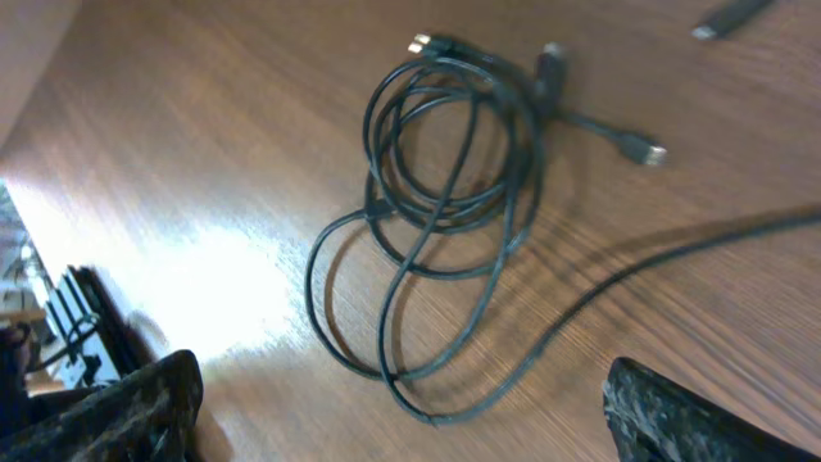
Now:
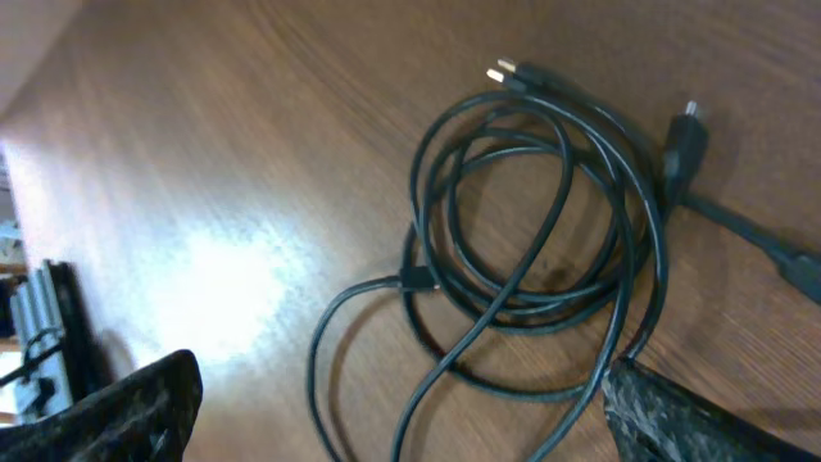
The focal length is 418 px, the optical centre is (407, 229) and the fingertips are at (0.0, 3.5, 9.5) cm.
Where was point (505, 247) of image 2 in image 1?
[440, 173]
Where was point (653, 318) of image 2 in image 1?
[539, 196]
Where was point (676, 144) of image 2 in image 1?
[542, 73]
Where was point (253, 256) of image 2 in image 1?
[249, 224]
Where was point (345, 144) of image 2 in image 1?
[311, 122]
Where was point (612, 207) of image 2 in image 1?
[506, 128]
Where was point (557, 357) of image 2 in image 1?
[484, 242]
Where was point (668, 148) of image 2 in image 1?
[538, 77]
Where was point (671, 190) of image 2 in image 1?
[542, 106]
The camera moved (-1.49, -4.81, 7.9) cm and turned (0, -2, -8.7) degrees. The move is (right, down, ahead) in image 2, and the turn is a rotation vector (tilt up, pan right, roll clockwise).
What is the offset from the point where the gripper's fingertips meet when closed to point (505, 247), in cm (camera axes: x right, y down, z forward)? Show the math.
Match in image 1: (440, 173)
Lens distortion: small
With the camera's turn undone = (440, 173) rotated by (0, 2, 8.7) degrees = (463, 180)
Parallax in y = 180 − 247 = -67 px
Pixels from centre = 180 − 229 = -49 px
Depth = (focal length × move down − pixels from centre × move ahead) / parallax = (418 × (-4.81) − (-49) × 7.9) / (-67) = (-2010.58 − (-387.1)) / (-67) = -1623.48 / (-67) = 24.2 cm
Right of the camera = (x − centre x) × depth / focal length = (505 − 407) × 24.2 / 418 = 5.7 cm
Down from the camera = (y − centre y) × depth / focal length = (247 − 229) × 24.2 / 418 = 1.0 cm
Offset = (right, down, depth) − fingertips = (5.7, 1.0, 24.2) − (0.0, 3.5, 9.5) = (5.7, -2.5, 14.7) cm
Between the fingers? no
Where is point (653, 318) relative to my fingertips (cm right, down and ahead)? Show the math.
Match in image 1: (539, 196)
Lens distortion: small
With the camera's turn undone = (539, 196) rotated by (0, 2, 8.7) degrees = (559, 217)
Parallax in y = 217 − 318 = -101 px
Pixels from centre = 217 − 229 = -12 px
Depth = (focal length × move down − pixels from centre × move ahead) / parallax = (418 × (-4.81) − (-12) × 7.9) / (-101) = (-2010.58 − (-94.8)) / (-101) = -1915.78 / (-101) = 19.0 cm
Right of the camera = (x − centre x) × depth / focal length = (653 − 407) × 19.0 / 418 = 11.2 cm
Down from the camera = (y − centre y) × depth / focal length = (318 − 229) × 19.0 / 418 = 4.0 cm
Offset = (right, down, depth) − fingertips = (11.2, 4.0, 19.0) − (0.0, 3.5, 9.5) = (11.2, 0.5, 9.5) cm
Between the fingers? no
